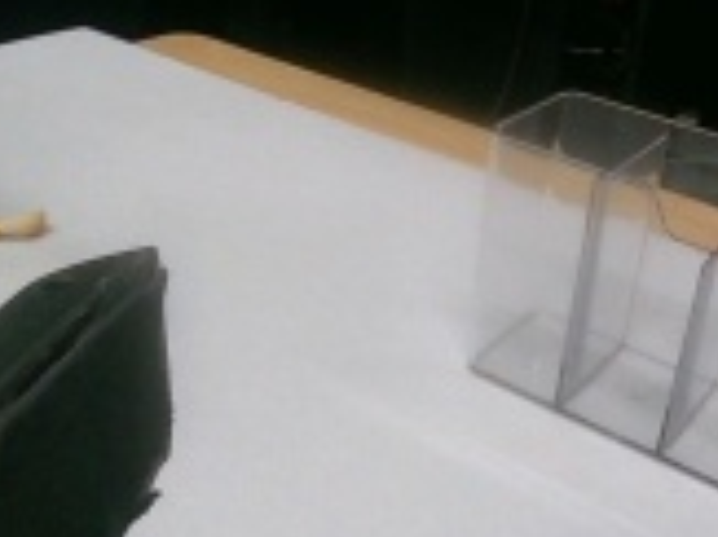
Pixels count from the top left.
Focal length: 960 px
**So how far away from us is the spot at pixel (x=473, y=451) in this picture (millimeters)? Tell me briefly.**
Looks like 336 mm.

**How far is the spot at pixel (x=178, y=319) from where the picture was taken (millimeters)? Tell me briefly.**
401 mm or so.

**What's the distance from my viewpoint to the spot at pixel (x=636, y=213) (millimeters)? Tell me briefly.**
Roughly 300 mm.

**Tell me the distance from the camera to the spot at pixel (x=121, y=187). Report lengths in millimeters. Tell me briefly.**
504 mm or so.

